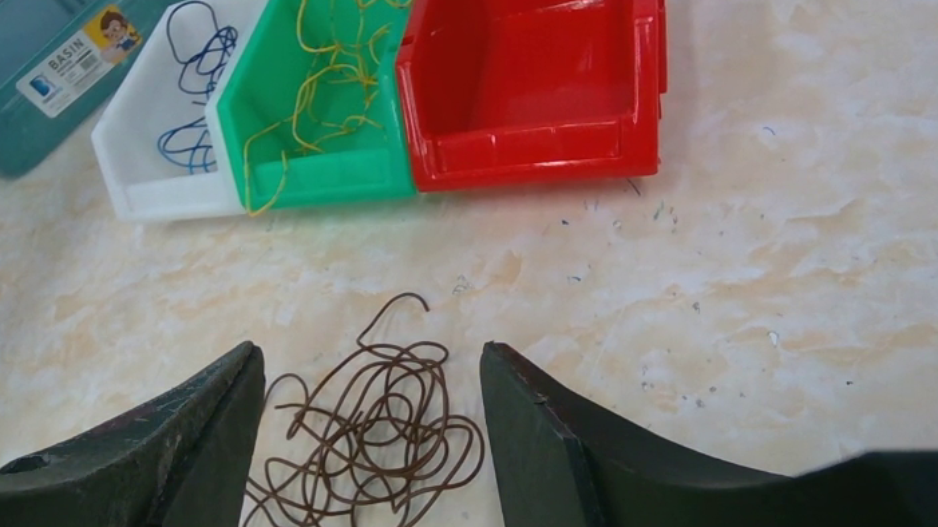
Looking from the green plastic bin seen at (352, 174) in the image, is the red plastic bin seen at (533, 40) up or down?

up

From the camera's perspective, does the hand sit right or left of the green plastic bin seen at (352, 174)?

right

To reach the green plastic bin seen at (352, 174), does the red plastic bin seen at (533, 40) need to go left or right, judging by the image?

left

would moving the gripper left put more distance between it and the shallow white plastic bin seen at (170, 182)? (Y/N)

N

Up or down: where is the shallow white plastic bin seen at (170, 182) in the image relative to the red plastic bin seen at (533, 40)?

down

